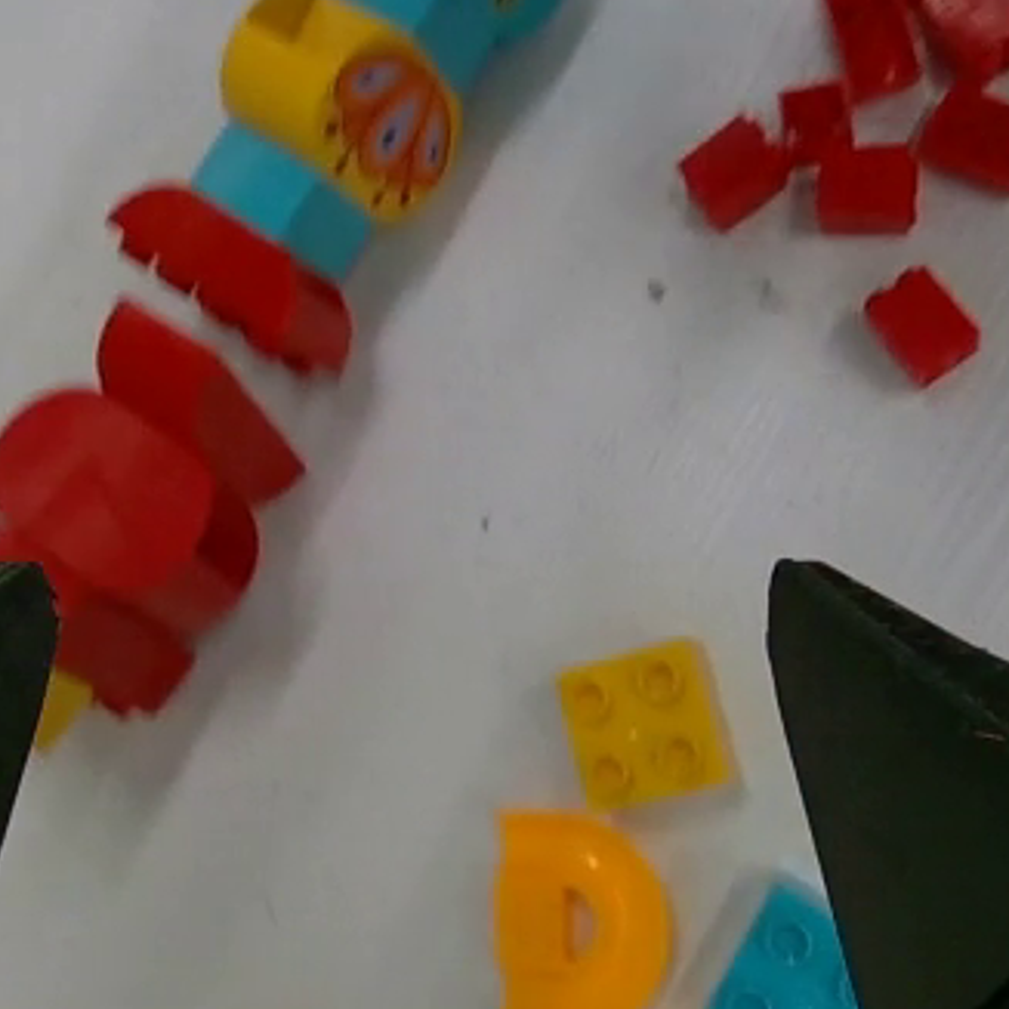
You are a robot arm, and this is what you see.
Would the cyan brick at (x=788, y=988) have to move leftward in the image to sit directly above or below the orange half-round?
Yes.
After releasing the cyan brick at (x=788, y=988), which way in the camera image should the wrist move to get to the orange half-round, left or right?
Left.
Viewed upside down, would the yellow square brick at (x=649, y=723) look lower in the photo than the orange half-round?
Yes.
